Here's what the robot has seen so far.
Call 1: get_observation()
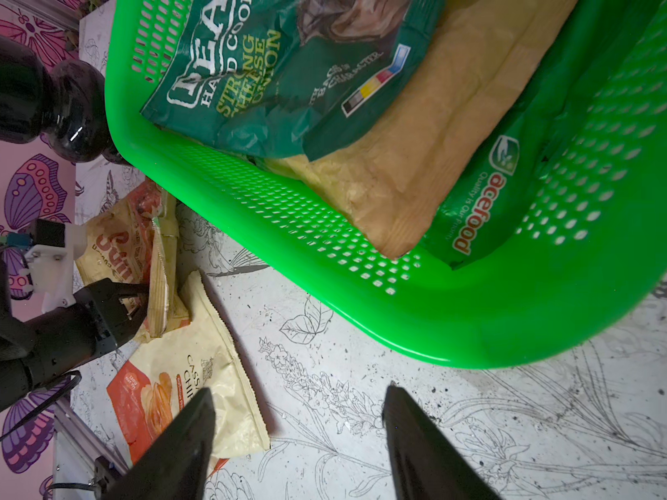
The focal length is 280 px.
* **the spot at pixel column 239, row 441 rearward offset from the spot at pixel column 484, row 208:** 12 centimetres.
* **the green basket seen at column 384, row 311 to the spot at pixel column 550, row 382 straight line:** 13 centimetres.
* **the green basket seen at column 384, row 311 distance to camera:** 13 centimetres.
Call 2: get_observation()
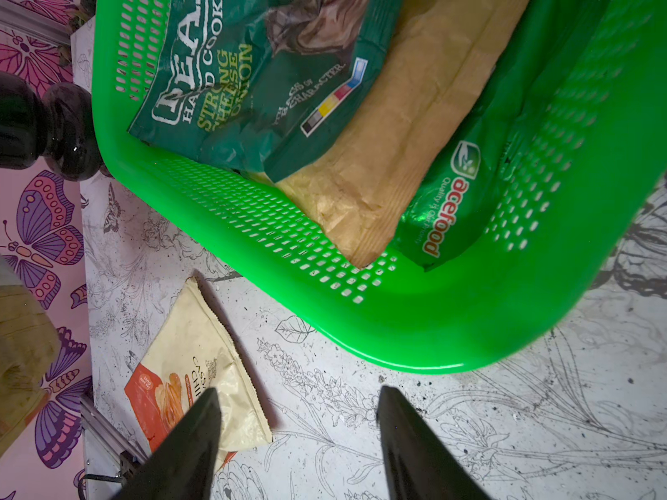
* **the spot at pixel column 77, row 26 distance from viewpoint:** 46 centimetres.
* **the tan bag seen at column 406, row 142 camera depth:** 16 centimetres.
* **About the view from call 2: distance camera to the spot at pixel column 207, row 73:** 23 centimetres.
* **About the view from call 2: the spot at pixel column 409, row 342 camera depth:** 13 centimetres.
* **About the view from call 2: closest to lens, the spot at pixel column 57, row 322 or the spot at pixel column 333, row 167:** The spot at pixel column 333, row 167.
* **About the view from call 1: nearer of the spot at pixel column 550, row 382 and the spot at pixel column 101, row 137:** The spot at pixel column 550, row 382.
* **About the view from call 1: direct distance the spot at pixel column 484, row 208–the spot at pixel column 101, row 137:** 37 centimetres.
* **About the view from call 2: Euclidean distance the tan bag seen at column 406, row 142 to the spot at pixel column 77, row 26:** 69 centimetres.
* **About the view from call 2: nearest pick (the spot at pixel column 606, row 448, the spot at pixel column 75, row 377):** The spot at pixel column 606, row 448.
